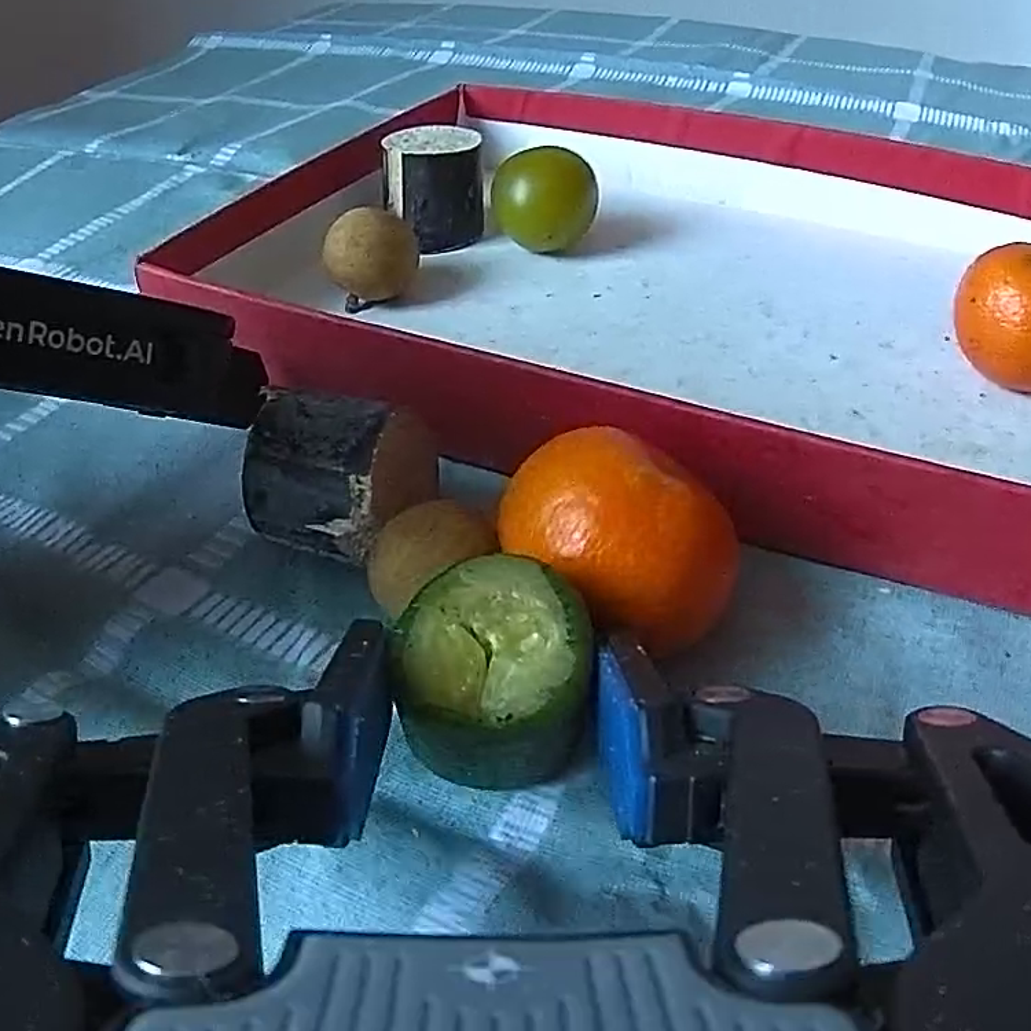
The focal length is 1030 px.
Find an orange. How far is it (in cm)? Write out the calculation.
Position in the image: (594, 505)
Edge pixels: (528, 457), (722, 612)
Size in the image = √((722 - 528)² + (612 - 457)²) = 248 px
Physical size ≈ 4.3 cm
Depth = focal length · physical size / size in the image = 1030 · 4.3 / 248 = 17.9 cm
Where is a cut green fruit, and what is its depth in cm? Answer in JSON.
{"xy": [495, 641], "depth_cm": 13.3}
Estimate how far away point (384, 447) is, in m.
0.194
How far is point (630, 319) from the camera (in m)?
0.288
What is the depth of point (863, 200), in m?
0.335
